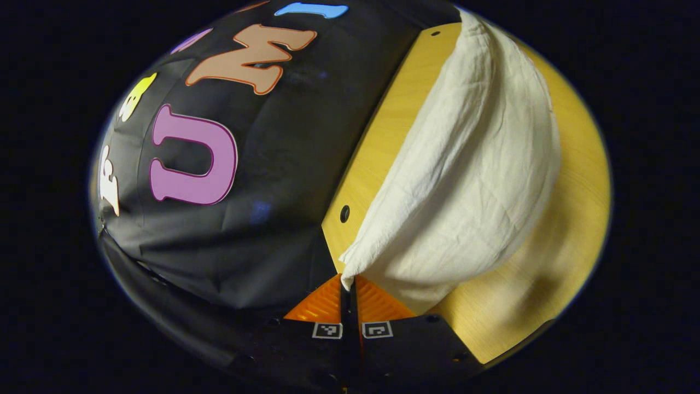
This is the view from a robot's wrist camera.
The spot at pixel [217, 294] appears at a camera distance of 42.1 cm.
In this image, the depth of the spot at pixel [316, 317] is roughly 7.0 cm.
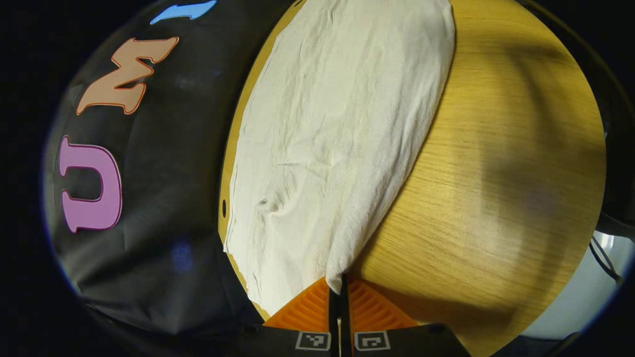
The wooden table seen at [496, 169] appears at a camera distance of 6.3 cm.
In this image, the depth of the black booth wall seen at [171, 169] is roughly 47.8 cm.
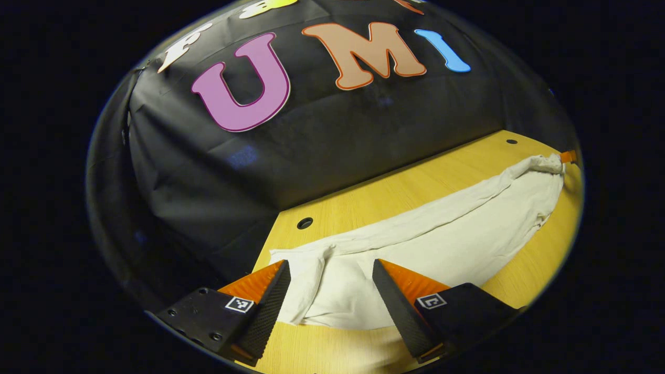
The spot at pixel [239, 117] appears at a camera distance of 38.0 cm.
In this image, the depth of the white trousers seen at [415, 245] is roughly 24.2 cm.
